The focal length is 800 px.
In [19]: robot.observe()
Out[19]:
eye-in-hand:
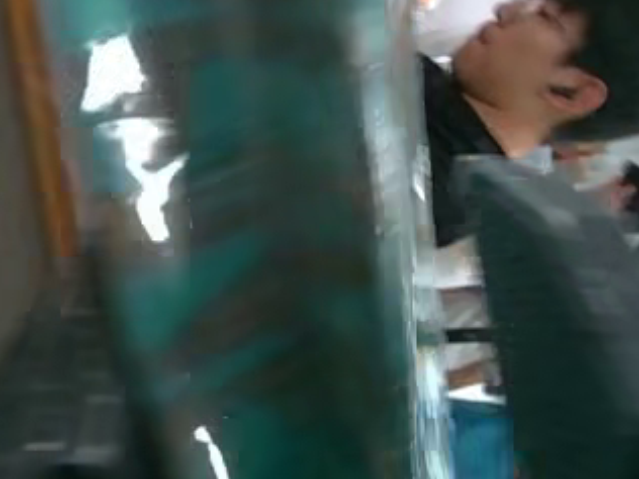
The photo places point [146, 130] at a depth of 2.5 in.
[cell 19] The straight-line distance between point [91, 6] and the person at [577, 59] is 36.9 in.
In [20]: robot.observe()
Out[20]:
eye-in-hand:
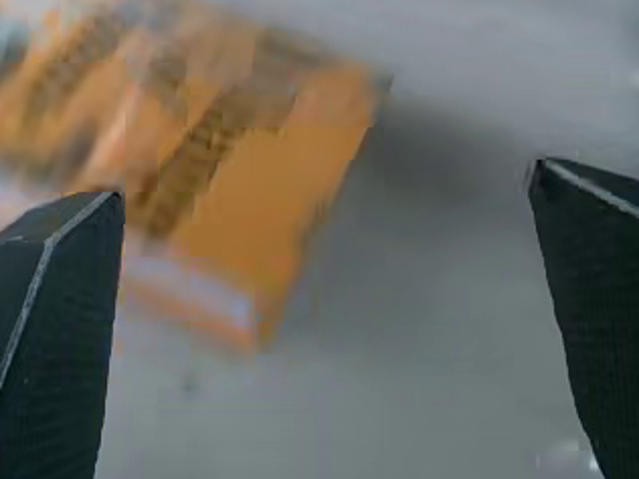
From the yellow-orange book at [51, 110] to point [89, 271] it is 8.6 in.
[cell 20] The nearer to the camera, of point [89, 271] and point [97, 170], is point [89, 271].
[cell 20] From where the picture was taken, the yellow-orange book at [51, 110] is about 11.2 in away.
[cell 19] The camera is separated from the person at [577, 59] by 36.4 in.
